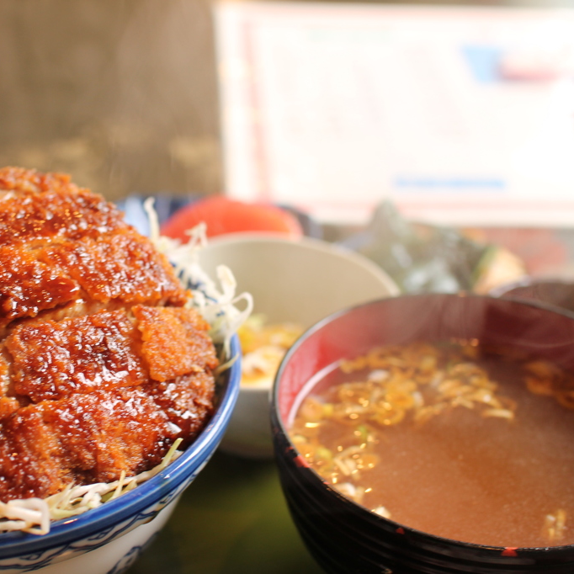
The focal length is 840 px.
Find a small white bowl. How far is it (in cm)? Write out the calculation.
Position in the image: (287, 300)
Opposite edges: (232, 453), (311, 239)
Size in the image = √((311 − 232)² + (453 − 239)²) = 228 px
Physical size ≈ 9.3 cm
Distance from the camera = focal length × physical size ÷ size in the image = 840 × 9.3 ÷ 228 = 34.3 cm
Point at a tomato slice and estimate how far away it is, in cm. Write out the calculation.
Position in the image: (231, 218)
Opposite edges: (168, 218), (300, 223)
Size in the image = √((300 − 168)² + (223 − 218)²) = 132 px
Physical size ≈ 6.1 cm
Distance from the camera = focal length × physical size ÷ size in the image = 840 × 6.1 ÷ 132 = 38.8 cm
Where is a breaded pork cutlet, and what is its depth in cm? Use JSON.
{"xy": [7, 337], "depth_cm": 22.3}
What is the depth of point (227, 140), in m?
0.506
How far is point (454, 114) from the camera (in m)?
0.538
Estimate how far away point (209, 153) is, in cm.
50.0
